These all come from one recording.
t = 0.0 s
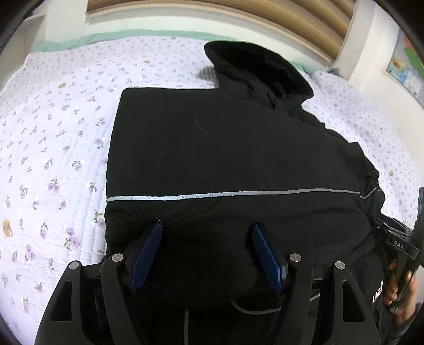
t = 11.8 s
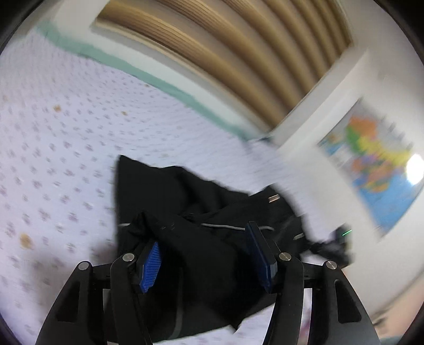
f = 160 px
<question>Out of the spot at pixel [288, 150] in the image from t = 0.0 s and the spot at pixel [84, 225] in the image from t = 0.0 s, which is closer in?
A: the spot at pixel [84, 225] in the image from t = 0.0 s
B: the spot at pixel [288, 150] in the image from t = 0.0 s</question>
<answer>A</answer>
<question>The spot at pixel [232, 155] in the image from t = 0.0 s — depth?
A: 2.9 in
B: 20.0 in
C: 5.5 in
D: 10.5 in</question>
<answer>C</answer>
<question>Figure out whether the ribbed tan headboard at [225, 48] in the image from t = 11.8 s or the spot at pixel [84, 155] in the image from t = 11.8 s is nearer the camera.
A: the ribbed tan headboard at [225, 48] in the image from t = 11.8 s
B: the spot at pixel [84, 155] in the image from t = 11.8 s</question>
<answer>B</answer>
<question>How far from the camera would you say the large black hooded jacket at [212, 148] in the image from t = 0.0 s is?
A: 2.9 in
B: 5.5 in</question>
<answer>B</answer>
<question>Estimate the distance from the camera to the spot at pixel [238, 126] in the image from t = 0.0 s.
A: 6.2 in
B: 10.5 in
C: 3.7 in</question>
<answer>A</answer>
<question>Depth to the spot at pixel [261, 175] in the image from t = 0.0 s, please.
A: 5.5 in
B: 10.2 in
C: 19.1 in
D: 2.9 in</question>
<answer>A</answer>
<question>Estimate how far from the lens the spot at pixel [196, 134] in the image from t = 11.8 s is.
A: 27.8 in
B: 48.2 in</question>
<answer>A</answer>
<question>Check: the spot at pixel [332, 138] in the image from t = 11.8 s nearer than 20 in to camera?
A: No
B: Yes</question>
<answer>A</answer>
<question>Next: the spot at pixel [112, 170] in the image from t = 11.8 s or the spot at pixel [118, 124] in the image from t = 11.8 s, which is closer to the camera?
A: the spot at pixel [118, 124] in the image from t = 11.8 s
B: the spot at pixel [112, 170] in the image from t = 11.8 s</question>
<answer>B</answer>
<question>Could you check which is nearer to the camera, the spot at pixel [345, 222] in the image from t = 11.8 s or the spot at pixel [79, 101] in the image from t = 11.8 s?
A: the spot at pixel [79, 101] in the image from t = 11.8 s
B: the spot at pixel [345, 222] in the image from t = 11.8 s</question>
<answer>A</answer>
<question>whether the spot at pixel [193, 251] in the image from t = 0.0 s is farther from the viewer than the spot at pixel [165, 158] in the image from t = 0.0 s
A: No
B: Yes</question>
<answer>A</answer>
